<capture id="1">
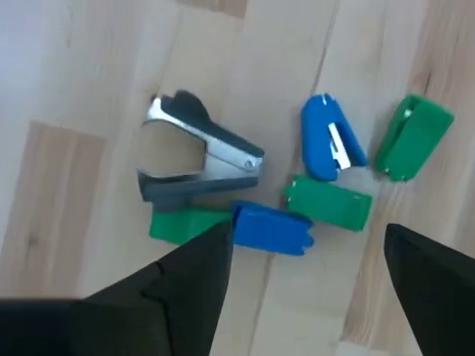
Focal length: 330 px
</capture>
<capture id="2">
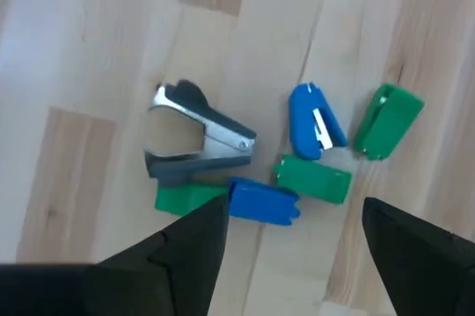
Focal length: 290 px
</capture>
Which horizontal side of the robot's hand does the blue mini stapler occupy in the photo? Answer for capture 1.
Right

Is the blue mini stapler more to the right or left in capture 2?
Right

